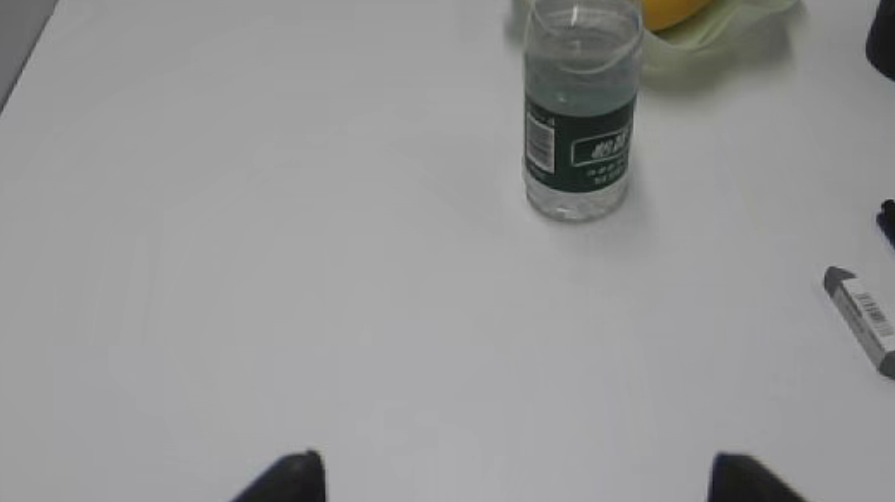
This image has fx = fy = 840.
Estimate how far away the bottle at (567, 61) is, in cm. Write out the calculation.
Actual size ≈ 5.5 cm
Endpoints: (526, 59), (639, 65)
Size in the image = √((639 - 526)² + (65 - 59)²) = 113 px
Depth = focal length × actual size / size in the image = 840 × 5.5 / 113 = 40.9 cm
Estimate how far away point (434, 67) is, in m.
0.57
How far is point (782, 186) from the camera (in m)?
0.49
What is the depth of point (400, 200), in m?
0.49
